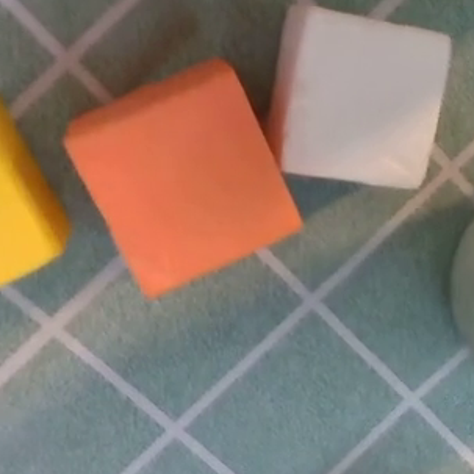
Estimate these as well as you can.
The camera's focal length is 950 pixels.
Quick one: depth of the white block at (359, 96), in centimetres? 20.0
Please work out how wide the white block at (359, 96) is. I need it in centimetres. 3.5
